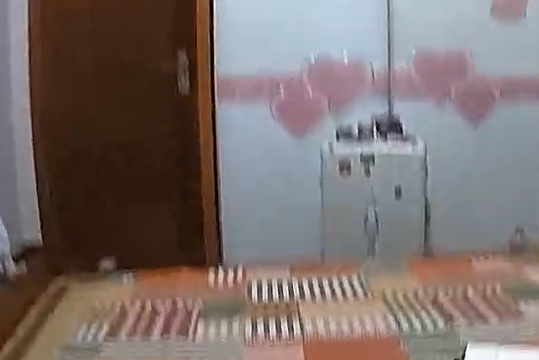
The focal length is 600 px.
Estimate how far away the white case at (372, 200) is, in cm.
208.3
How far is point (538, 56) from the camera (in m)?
2.440
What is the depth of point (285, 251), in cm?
248.2
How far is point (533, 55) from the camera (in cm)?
243.7
